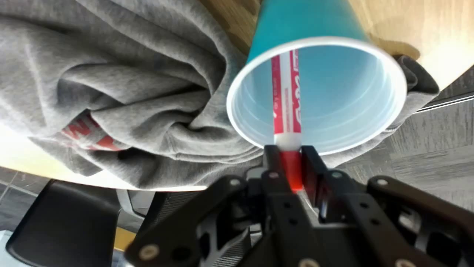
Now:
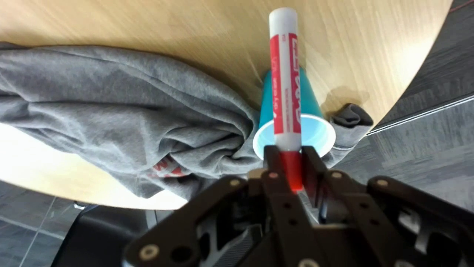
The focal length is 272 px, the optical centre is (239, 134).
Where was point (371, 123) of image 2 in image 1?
[434, 90]
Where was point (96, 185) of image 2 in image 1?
[26, 151]
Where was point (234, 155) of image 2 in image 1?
[192, 124]
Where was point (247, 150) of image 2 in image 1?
[213, 114]
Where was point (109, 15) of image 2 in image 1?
out of view
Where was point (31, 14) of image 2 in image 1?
out of view
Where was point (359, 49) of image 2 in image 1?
out of view
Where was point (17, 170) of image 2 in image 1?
out of view
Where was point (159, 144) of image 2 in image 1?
[55, 90]
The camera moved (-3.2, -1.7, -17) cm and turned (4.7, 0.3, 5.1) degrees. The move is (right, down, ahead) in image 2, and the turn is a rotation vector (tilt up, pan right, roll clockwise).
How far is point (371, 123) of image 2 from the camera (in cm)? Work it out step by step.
Match in image 1: (434, 90)
Lens distortion: small
Without the rotation = (434, 90) rotated by (-4.7, -0.3, -5.1) degrees = (426, 96)
Shift in x = 426 - 371 = 55 px
Pixels from centre = 426 - 239 = 187 px
Depth = (focal length * move right - pixels from centre * move ahead) / shift = (272 * (-3.2) - 187 * (-17)) / 55 = (-870.4 - (-3179)) / 55 = 2308.6 / 55 = 42.0 cm
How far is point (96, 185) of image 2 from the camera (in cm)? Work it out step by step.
Match in image 1: (26, 151)
Lens distortion: small
Without the rotation = (26, 151) rotated by (-4.7, -0.3, -5.1) degrees = (25, 193)
Shift in x = 25 - 96 = -71 px
Pixels from centre = 25 - 239 = -214 px
Depth = (focal length * move right - pixels from centre * move ahead) / shift = (272 * (-3.2) - (-214) * (-17)) / (-71) = (-870.4 - 3638) / (-71) = -4508.4 / (-71) = 63.5 cm
